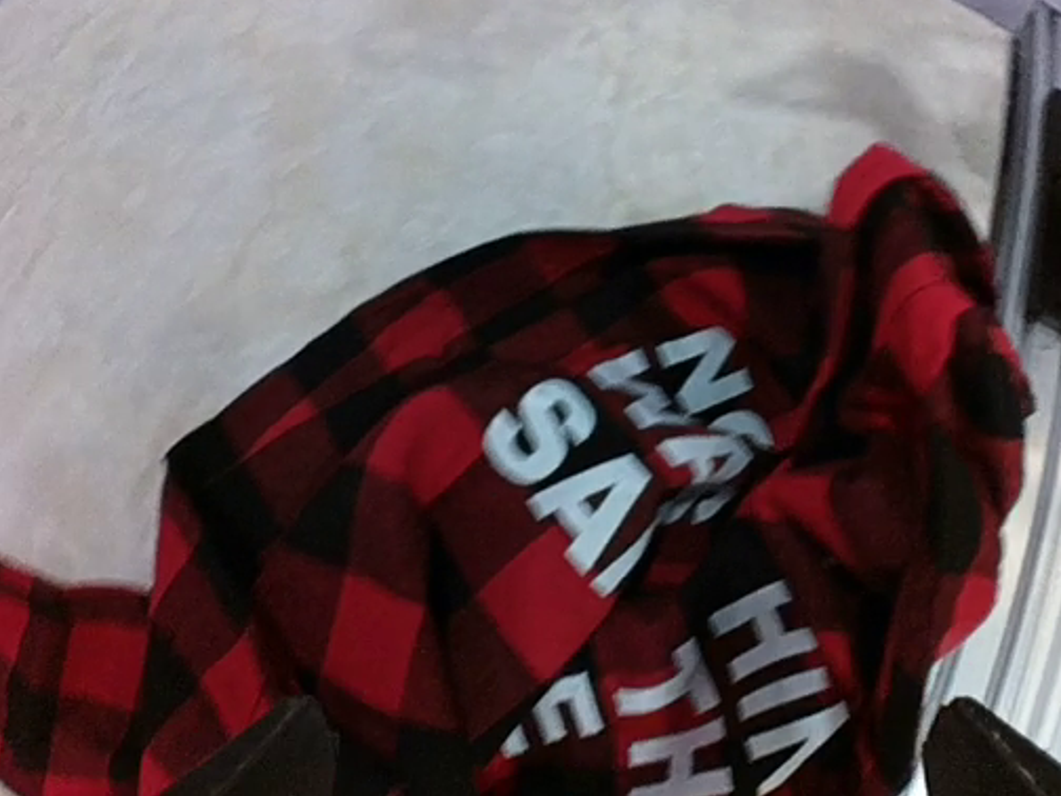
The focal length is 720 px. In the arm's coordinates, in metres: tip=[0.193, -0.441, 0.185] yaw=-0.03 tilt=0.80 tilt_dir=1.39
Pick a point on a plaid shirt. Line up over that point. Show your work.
Plaid shirt: at (611, 527)
Where the gripper would land: (563, 681)
Offset right in the image ≈ 0.013 m
Offset up in the image ≈ 0.052 m
Image right, in the arm's axes = (cos(yaw), sin(yaw)) = (cos(-0.03), sin(-0.03)) = (1.000, -0.030)
Image up, in the arm's axes = (-sin(yaw), cos(yaw)) = (0.030, 1.000)
Move = offset right * image right + offset up * image up = 0.013 * (1.000, -0.030) + 0.052 * (0.030, 1.000) = (0.015, 0.052) m
Goal = tip + move = (0.193, -0.441) + (0.015, 0.052) = (0.208, -0.389) m
Distance to move = sqrt(0.015^2 + 0.052^2) = 0.054 m
Lined up before moving (within 0.02 m)? 0.054 >= 0.02, so no
